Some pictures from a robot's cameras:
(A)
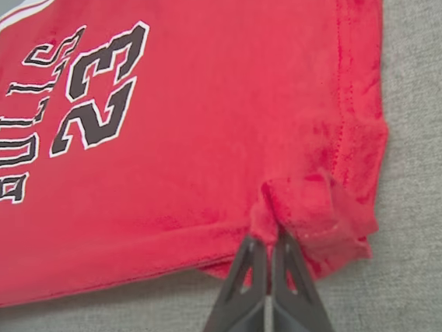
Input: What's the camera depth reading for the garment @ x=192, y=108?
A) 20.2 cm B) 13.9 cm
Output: A) 20.2 cm
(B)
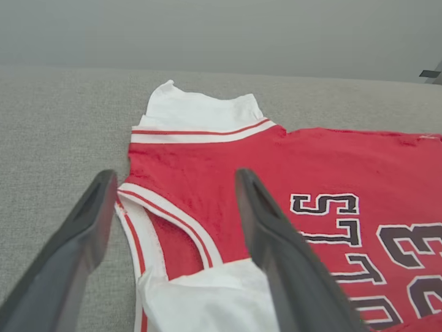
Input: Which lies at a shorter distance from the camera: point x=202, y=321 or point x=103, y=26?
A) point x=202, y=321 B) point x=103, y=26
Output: A) point x=202, y=321
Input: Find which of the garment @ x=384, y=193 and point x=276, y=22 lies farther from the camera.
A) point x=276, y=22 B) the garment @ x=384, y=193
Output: A) point x=276, y=22
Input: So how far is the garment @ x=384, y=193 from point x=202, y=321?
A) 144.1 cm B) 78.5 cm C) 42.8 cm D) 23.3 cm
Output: D) 23.3 cm
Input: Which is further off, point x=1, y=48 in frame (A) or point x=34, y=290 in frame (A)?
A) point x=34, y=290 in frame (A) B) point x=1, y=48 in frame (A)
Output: B) point x=1, y=48 in frame (A)
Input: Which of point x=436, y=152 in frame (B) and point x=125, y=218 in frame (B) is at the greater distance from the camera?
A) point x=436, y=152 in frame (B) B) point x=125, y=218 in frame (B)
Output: A) point x=436, y=152 in frame (B)
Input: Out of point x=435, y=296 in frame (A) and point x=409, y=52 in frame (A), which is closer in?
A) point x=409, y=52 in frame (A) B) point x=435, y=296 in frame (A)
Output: B) point x=435, y=296 in frame (A)
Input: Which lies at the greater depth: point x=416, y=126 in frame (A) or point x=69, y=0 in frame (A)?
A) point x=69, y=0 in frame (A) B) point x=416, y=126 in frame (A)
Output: A) point x=69, y=0 in frame (A)
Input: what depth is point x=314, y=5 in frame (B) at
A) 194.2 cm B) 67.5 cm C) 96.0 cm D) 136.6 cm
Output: B) 67.5 cm
